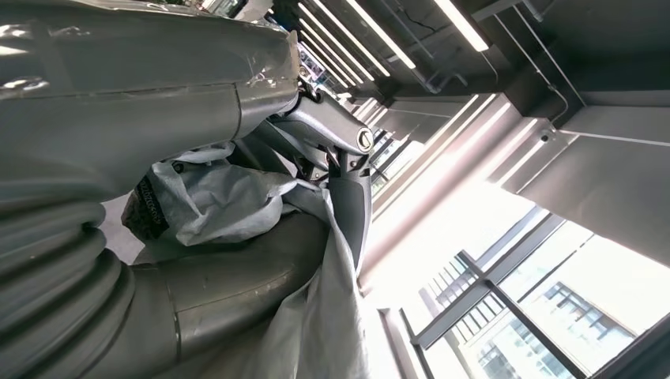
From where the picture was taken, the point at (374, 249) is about 396.1 centimeters away.
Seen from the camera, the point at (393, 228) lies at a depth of 392.7 centimeters.
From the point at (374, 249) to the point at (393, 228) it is 33.2 centimeters.
